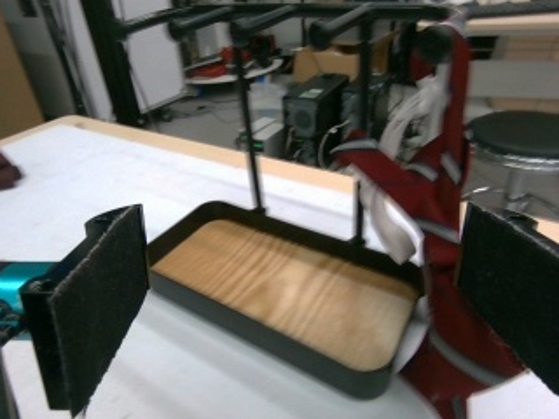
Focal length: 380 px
1. How much farther from the viewer is the spot at (x=285, y=208) than the spot at (x=509, y=283)?
A: 29 cm
B: 15 cm
A
2. Say the depth of the spot at (x=290, y=229).
A: 31 cm
B: 15 cm
A
3. What's the depth to the spot at (x=435, y=109)?
A: 9 cm
B: 27 cm
C: 16 cm
C
